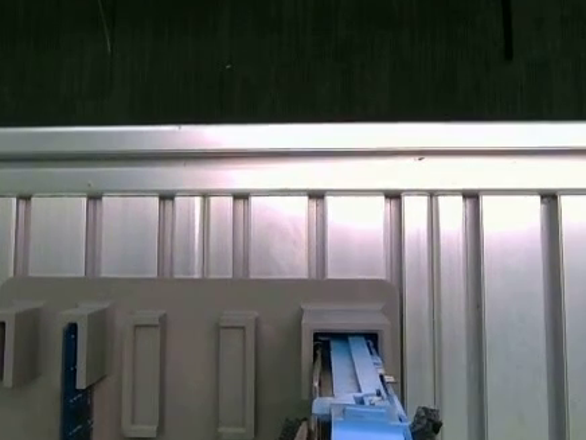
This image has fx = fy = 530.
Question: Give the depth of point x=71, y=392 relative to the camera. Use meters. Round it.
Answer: around 0.25m

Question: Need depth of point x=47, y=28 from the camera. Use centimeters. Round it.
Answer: around 107cm

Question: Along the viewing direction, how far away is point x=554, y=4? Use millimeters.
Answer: around 1027mm

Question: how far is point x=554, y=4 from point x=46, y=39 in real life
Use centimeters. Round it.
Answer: around 103cm

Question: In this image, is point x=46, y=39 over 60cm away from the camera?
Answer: yes

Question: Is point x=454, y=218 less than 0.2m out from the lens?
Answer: no

